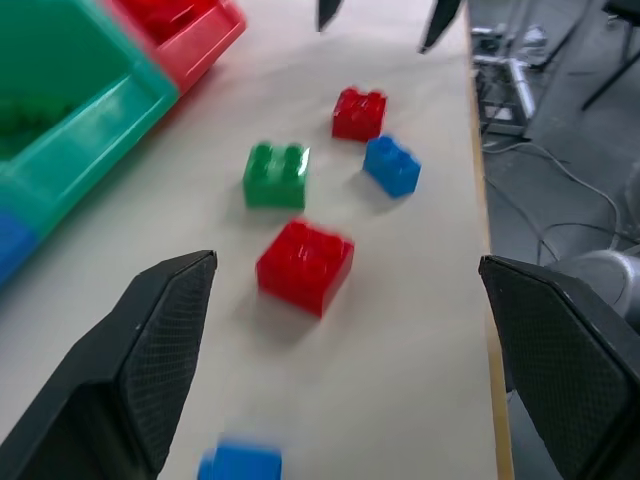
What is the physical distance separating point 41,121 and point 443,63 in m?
0.309

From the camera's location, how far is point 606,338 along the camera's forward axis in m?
0.062

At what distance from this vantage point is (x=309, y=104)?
29.2 cm

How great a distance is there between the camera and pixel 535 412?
77 millimetres

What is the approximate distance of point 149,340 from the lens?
0.208 feet

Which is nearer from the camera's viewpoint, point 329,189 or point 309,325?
point 309,325

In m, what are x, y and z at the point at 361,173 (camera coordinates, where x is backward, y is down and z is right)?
(-0.242, -0.042, 0.026)

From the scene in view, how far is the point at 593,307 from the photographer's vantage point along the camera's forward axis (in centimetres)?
6.9

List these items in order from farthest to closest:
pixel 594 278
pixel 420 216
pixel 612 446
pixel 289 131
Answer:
pixel 594 278
pixel 289 131
pixel 420 216
pixel 612 446

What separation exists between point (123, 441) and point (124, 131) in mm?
196

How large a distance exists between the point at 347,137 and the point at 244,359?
164 millimetres

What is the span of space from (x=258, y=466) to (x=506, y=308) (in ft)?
0.288

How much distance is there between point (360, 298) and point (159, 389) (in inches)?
4.89

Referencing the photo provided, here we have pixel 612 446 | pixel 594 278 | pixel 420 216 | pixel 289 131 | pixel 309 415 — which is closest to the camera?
pixel 612 446

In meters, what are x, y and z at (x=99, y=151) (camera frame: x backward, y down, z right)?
(-0.201, -0.046, -0.113)

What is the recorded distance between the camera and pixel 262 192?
21.7cm

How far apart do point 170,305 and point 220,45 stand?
28.3 centimetres

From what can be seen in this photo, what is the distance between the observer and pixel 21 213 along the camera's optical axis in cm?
16.2

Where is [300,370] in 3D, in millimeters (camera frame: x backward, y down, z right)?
(-159, 52, -8)

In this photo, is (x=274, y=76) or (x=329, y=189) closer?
(x=329, y=189)

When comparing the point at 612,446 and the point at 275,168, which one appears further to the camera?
the point at 275,168

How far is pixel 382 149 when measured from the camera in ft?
0.753

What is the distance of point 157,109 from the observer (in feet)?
0.778
